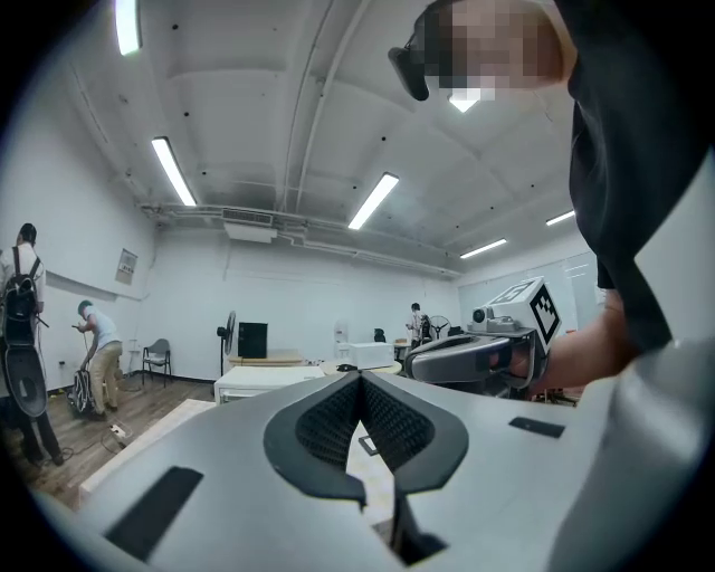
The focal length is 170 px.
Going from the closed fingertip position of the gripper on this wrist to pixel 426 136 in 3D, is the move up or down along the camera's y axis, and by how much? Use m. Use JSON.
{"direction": "up", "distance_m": 2.149}

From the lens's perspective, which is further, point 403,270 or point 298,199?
point 403,270

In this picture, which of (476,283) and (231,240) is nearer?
(231,240)

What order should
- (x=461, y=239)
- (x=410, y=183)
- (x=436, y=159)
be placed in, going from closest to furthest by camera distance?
(x=436, y=159) → (x=410, y=183) → (x=461, y=239)

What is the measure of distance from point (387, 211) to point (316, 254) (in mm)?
1839

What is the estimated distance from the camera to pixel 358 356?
5.654 ft

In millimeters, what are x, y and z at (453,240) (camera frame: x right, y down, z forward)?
(2713, -1313, 4343)

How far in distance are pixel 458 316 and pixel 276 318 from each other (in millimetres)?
5273

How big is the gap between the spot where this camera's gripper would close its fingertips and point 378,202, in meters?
2.348

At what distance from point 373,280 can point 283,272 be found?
2075 millimetres

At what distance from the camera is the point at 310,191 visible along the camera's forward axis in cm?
272.7

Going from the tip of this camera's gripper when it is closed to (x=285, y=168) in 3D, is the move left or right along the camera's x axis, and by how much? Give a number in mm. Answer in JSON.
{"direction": "left", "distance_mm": 1098}

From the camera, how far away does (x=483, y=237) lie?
13.459ft

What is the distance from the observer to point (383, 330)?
3.889 metres

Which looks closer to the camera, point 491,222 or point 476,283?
point 491,222

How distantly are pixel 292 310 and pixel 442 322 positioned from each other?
4.106 metres

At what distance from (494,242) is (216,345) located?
598.1 cm

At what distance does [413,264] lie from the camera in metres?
4.051

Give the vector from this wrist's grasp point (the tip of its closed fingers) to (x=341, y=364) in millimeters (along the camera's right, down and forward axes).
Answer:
(-191, 837, 1715)

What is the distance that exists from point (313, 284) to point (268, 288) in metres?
0.919

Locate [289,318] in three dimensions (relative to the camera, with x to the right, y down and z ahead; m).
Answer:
(-1.343, 0.640, 3.206)

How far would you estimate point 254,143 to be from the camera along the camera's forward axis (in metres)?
1.669

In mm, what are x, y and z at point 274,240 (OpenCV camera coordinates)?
(-1797, -1001, 3380)

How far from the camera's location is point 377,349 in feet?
5.912

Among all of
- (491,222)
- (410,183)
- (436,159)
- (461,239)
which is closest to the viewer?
(436,159)

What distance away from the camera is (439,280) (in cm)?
501.2

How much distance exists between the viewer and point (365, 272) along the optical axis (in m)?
4.043
